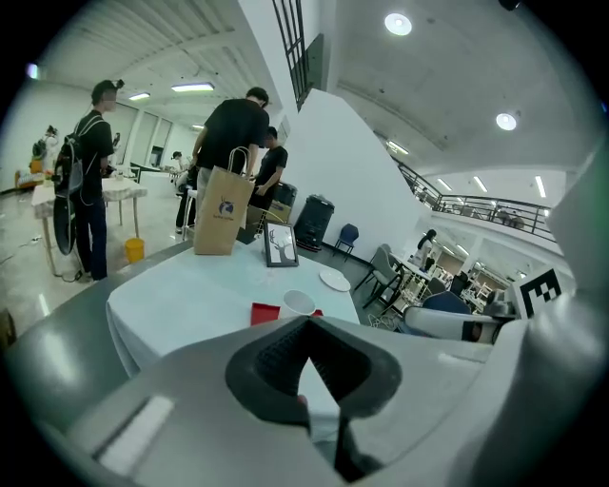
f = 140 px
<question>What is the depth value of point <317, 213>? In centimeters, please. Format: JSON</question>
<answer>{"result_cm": 267.4}</answer>
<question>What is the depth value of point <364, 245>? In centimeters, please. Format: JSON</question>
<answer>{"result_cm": 343.1}</answer>
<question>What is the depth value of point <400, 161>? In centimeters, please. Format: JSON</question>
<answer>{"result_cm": 387.6}</answer>
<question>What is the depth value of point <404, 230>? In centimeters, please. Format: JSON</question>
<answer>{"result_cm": 334.1}</answer>
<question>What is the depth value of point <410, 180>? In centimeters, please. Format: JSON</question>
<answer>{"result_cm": 392.5}</answer>
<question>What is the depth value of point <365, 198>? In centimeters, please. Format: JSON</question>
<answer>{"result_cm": 310.7}</answer>
